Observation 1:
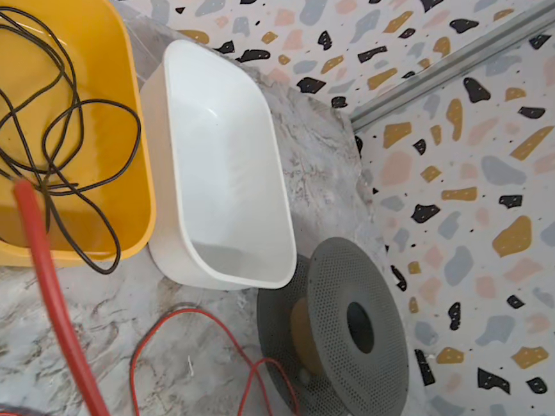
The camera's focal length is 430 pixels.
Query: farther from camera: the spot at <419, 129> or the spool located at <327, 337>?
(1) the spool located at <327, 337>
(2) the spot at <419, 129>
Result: (2) the spot at <419, 129>
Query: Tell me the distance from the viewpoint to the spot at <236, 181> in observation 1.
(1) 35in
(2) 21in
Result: (2) 21in
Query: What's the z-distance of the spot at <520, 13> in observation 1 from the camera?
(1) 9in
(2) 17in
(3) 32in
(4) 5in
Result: (3) 32in
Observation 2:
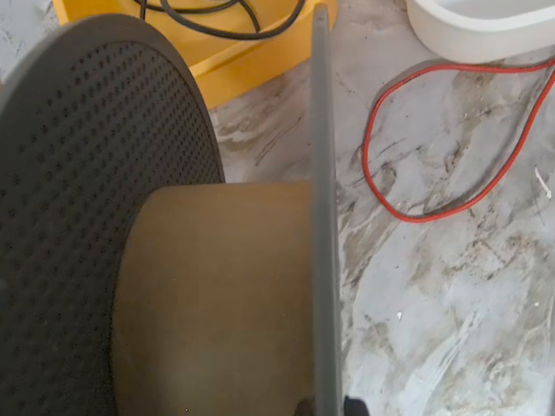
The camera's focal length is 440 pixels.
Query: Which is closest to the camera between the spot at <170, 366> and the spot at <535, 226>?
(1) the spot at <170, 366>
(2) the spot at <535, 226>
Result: (1) the spot at <170, 366>
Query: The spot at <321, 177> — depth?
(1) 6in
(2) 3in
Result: (2) 3in
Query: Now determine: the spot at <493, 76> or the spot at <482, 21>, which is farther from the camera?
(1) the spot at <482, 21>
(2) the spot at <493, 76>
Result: (2) the spot at <493, 76>
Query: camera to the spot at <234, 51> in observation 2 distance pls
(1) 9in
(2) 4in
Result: (1) 9in
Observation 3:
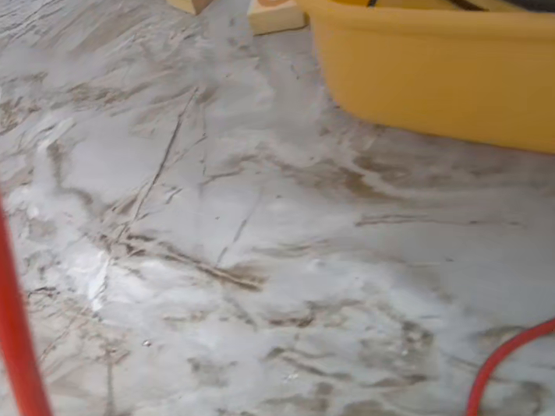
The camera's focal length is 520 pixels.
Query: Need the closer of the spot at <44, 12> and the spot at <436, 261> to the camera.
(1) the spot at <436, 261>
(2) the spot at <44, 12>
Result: (1) the spot at <436, 261>
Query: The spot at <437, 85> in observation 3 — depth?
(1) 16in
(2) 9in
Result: (2) 9in
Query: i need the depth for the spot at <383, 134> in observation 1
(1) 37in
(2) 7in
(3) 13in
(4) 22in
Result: (1) 37in
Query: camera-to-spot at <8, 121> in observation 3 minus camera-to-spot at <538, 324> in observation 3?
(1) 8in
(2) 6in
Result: (2) 6in
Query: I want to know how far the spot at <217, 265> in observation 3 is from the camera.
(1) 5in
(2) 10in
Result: (2) 10in
